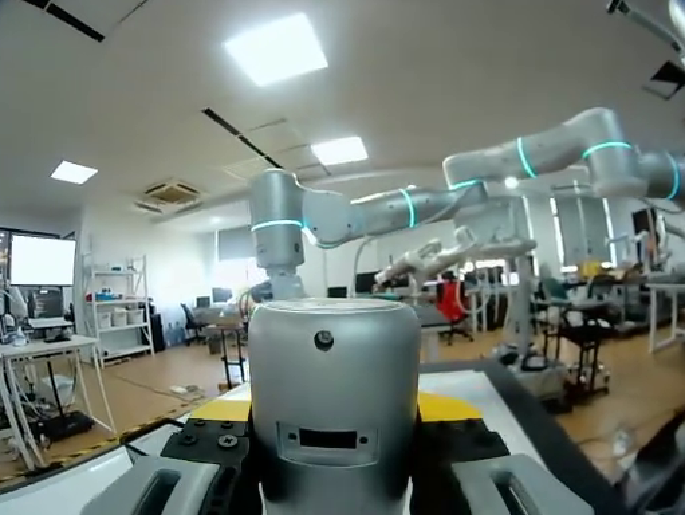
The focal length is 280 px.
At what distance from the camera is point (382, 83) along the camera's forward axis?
2.12 metres

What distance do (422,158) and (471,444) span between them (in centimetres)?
404.9

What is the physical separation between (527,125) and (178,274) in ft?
20.37

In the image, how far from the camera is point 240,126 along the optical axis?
254.7 cm

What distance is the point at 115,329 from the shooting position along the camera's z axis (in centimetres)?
323.5

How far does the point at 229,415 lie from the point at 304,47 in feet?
6.89

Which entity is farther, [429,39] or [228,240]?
[228,240]

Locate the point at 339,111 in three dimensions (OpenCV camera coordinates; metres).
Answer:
(-0.024, -1.435, 2.538)

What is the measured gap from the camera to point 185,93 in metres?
1.82

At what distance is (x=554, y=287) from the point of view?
6.220ft

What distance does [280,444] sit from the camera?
66 millimetres

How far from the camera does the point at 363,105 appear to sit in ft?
8.00

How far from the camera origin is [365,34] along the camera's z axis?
151.8cm

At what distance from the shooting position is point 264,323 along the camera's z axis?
0.07m

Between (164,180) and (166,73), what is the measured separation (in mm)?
2170

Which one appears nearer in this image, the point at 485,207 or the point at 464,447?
the point at 464,447

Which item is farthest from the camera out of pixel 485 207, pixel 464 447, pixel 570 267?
pixel 570 267

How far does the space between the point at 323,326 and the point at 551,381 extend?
2.21m

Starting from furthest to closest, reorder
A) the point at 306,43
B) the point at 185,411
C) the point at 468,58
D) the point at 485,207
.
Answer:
the point at 185,411 → the point at 468,58 → the point at 306,43 → the point at 485,207

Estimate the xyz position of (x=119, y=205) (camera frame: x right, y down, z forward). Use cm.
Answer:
(-379.6, -94.6, 371.0)

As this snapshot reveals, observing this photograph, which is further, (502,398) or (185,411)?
(185,411)

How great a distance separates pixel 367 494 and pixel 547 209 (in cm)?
565.0

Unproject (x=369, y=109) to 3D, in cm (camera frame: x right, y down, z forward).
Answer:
(26.4, -146.0, 251.7)
